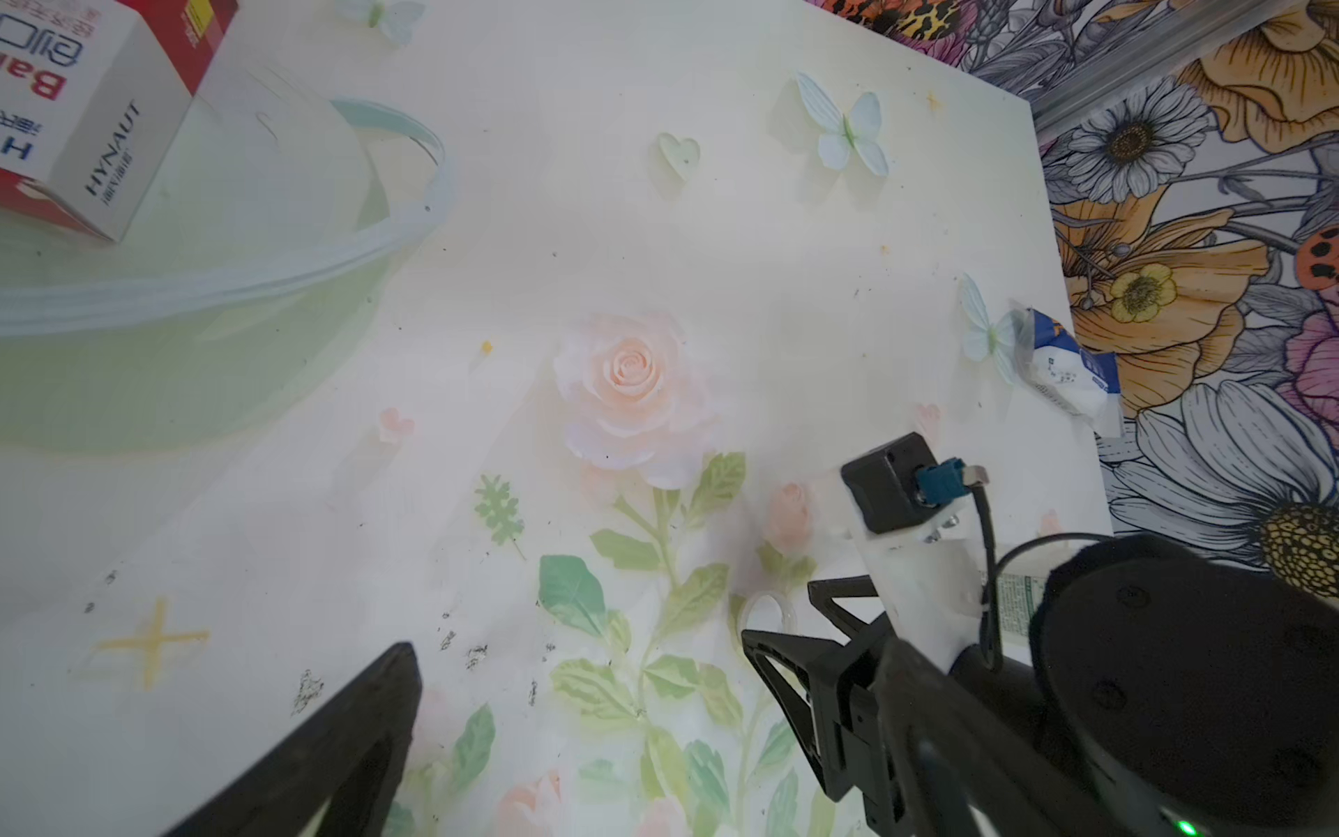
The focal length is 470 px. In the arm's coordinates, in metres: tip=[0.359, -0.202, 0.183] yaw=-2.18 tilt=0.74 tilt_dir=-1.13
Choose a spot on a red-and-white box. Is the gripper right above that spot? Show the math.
Red-and-white box: pixel (104, 65)
Where the gripper would land: (520, 553)
Offset right in the image ≈ -0.168 m
Offset up in the image ≈ 0.181 m
Image right, in the arm's axes = (cos(yaw), sin(yaw)) = (cos(-2.18), sin(-2.18)) = (-0.572, -0.820)
Image up, in the arm's axes = (-sin(yaw), cos(yaw)) = (0.820, -0.572)
Move = offset right * image right + offset up * image up = -0.168 * (-0.572, -0.820) + 0.181 * (0.820, -0.572) = (0.245, 0.034) m
New position = tip + move = (0.359, -0.202) + (0.245, 0.034) = (0.604, -0.168) m
Length of the move = sqrt(0.245^2 + 0.034^2) = 0.247 m
Lined up (within 0.02 m)? 0.247 >= 0.02, so no
